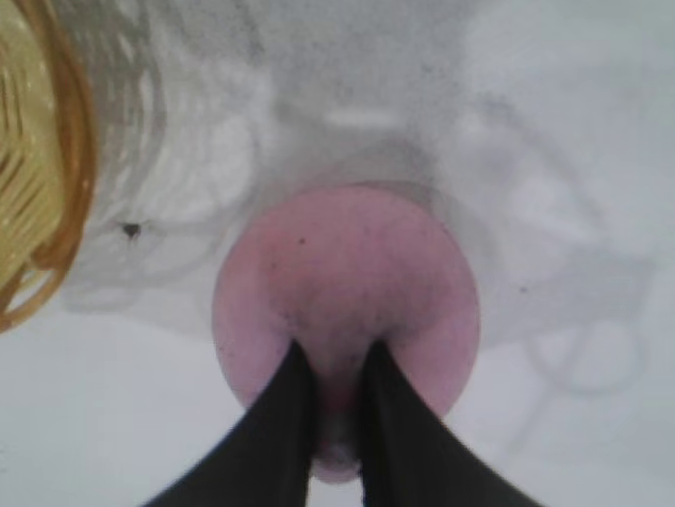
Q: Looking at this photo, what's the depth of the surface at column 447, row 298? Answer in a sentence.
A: The range from the camera to the surface at column 447, row 298 is 132 mm.
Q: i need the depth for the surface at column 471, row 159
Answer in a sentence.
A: Measured from the camera, the surface at column 471, row 159 is 143 mm away.
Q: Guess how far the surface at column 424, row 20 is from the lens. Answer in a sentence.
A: The photo places the surface at column 424, row 20 at a depth of 131 mm.
